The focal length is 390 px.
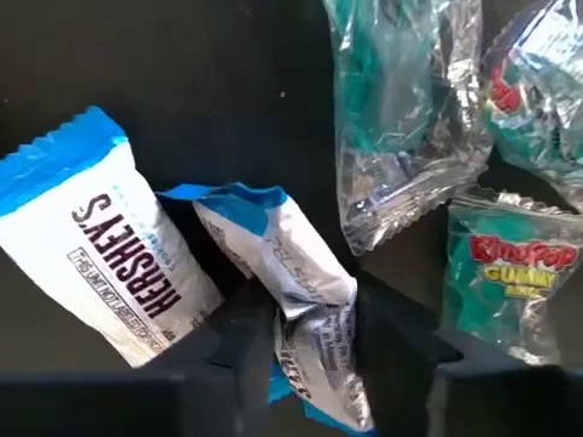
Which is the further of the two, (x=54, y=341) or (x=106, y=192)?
(x=54, y=341)

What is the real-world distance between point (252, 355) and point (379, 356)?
2.8cm

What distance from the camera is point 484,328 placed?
4.14 inches

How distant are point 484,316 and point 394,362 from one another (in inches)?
1.76

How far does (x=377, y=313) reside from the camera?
0.080 metres

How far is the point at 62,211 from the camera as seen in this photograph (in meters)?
0.074

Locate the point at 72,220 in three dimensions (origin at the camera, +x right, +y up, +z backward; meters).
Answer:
(-0.043, 0.000, -0.075)

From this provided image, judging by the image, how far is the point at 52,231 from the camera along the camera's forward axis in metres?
0.074

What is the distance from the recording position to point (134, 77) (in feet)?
0.270

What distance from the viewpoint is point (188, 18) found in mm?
79

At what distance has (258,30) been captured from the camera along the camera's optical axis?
8.3 cm

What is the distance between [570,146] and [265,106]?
67 mm

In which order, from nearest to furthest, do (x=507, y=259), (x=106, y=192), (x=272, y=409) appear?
(x=106, y=192), (x=507, y=259), (x=272, y=409)

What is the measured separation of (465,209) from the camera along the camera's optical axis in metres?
0.097

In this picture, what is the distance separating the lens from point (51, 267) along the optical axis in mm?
77

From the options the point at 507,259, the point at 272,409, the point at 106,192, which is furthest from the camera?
the point at 272,409

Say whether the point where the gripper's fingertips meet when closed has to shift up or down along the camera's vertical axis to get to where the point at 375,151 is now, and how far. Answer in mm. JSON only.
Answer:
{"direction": "up", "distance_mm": 33}

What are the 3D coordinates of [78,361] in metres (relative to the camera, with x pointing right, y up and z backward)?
(-0.061, -0.041, -0.109)

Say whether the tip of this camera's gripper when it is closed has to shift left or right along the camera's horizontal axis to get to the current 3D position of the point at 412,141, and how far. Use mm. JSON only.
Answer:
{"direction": "right", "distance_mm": 19}

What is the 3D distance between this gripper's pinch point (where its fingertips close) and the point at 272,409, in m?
0.044

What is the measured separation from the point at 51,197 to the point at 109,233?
13 mm

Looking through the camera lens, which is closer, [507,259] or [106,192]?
[106,192]

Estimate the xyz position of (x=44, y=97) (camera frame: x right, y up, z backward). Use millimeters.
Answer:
(-53, 26, -81)

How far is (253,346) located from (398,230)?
0.149 ft

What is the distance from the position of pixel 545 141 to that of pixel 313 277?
0.190 ft

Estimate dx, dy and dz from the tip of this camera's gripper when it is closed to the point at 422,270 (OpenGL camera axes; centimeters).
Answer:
(2.9, 0.4, -0.1)
